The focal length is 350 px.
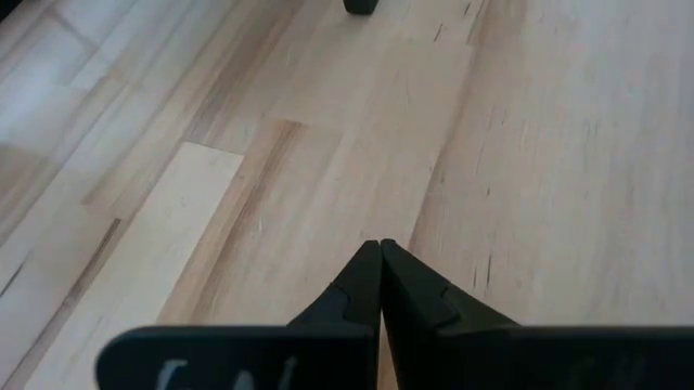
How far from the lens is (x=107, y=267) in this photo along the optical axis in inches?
6.76

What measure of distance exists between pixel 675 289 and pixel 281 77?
7.86 inches

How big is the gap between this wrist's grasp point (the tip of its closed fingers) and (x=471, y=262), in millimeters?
47

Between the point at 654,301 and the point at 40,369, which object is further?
the point at 40,369

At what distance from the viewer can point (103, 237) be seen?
7.08 inches

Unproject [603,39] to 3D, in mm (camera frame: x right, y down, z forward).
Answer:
(123, -77, 168)

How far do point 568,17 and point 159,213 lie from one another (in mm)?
232

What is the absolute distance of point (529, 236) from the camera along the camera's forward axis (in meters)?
0.137

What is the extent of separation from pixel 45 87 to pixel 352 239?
0.257m

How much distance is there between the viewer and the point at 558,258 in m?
0.132

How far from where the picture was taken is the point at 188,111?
20.6cm

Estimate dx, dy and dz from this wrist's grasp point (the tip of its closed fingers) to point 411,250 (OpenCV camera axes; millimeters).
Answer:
(15, 2, 35)

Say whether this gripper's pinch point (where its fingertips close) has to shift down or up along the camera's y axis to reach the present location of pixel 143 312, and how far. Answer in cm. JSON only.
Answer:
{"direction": "down", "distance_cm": 3.2}

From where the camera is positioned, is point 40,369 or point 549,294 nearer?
point 549,294

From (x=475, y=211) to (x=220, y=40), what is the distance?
193 mm

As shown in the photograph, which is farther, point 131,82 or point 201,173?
point 131,82

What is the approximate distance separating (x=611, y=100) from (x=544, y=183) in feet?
0.171

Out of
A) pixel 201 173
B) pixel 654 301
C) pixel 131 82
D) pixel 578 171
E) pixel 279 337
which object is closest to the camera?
pixel 279 337

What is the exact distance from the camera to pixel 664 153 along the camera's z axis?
14.0 cm

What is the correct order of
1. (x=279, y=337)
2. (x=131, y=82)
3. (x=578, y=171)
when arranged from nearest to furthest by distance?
(x=279, y=337) < (x=578, y=171) < (x=131, y=82)

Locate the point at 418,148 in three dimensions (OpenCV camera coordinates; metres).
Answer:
(0.032, -0.023, 0.164)

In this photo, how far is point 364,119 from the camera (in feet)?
0.580

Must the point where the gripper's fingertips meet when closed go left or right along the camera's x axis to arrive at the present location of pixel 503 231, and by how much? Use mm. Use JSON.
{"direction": "right", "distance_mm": 51}

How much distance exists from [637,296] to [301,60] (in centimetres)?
19.1

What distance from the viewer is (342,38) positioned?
0.671 feet

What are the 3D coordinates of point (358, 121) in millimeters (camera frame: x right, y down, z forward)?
(4, -39, 177)

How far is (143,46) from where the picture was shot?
24.4 cm
